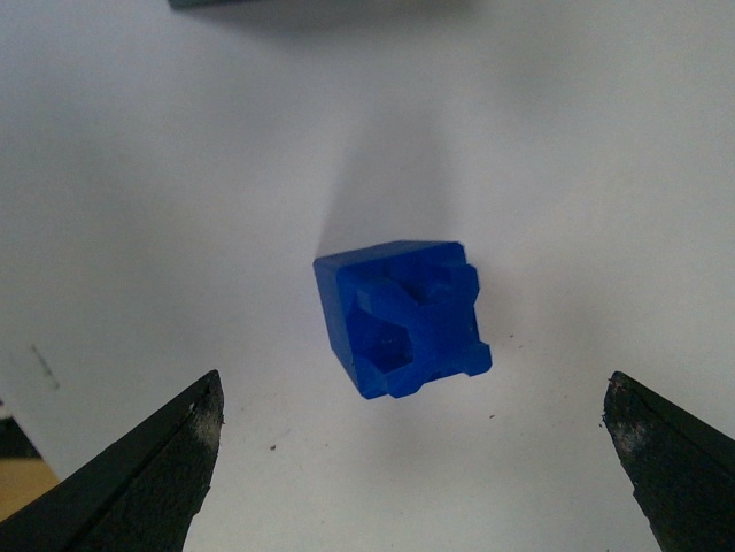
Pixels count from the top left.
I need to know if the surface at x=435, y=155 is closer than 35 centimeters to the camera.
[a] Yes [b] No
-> [a] Yes
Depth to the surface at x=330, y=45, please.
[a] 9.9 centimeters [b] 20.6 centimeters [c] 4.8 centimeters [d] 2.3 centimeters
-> [b] 20.6 centimeters
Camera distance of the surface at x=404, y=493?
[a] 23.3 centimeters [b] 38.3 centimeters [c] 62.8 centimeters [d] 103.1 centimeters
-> [a] 23.3 centimeters
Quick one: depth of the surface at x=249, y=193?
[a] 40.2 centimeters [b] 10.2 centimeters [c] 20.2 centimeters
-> [c] 20.2 centimeters
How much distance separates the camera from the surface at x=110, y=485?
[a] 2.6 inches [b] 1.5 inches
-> [a] 2.6 inches
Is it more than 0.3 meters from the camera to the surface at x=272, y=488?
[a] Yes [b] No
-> [b] No
